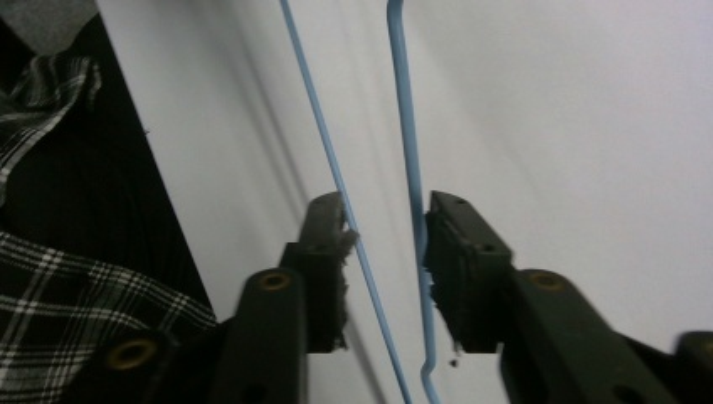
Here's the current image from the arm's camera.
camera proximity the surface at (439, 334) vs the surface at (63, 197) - the surface at (439, 334)
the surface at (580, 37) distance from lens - 0.280 m
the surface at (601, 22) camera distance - 0.282 m
